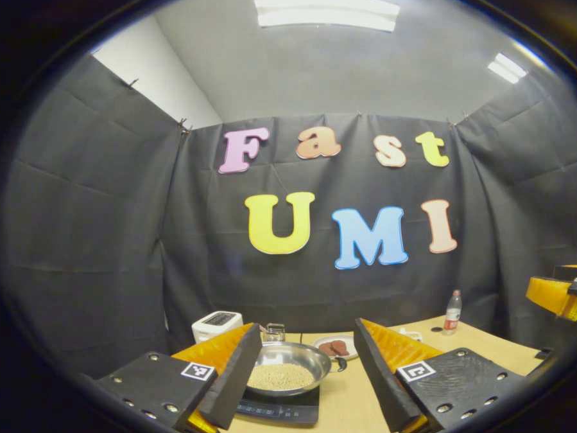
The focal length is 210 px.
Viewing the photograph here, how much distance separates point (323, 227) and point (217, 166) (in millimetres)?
761

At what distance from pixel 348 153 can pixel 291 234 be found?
0.625m

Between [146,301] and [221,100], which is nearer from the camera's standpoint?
[146,301]

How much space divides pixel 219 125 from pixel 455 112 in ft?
9.178

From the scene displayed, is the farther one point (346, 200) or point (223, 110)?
point (223, 110)

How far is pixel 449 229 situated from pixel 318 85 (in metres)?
2.289

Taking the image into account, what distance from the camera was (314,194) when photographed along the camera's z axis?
1.058 m

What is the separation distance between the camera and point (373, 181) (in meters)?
1.042

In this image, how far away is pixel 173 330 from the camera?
907 millimetres

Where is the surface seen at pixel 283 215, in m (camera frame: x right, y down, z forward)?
(-0.027, -0.006, 1.043)

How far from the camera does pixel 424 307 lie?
806mm

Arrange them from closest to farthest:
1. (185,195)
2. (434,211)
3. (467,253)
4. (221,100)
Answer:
1. (467,253)
2. (434,211)
3. (185,195)
4. (221,100)

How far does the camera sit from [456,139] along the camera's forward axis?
97.7 cm

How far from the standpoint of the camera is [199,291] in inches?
38.13

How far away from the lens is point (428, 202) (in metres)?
0.959

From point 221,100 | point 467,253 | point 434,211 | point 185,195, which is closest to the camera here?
point 467,253

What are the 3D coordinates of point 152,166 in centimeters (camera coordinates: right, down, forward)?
(-85.2, -35.3, 103.8)

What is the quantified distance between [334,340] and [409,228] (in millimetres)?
736

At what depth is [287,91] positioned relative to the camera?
7.097 feet

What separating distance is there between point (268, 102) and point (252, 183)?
196.8 centimetres

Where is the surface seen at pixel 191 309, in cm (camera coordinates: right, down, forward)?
(-55.1, 57.0, 93.9)

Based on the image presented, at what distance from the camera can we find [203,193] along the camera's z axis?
1133 millimetres
